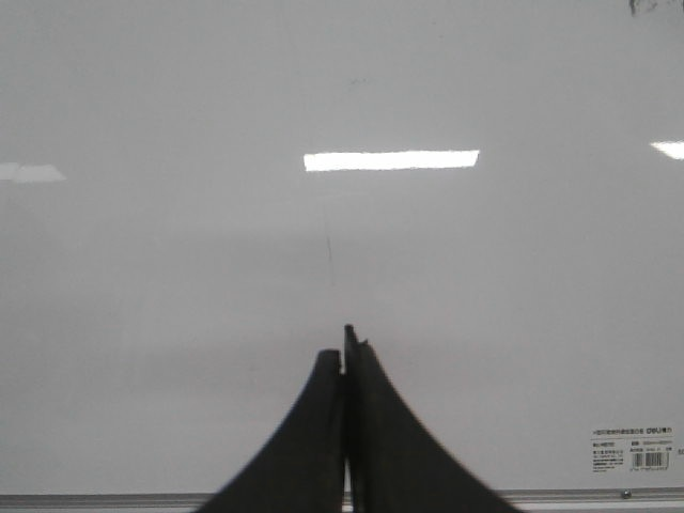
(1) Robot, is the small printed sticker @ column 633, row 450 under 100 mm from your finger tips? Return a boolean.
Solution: False
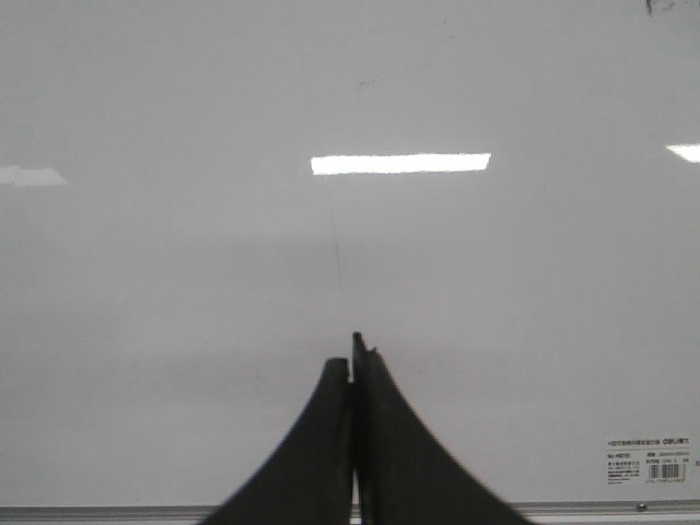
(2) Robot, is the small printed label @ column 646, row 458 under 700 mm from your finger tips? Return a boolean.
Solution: True
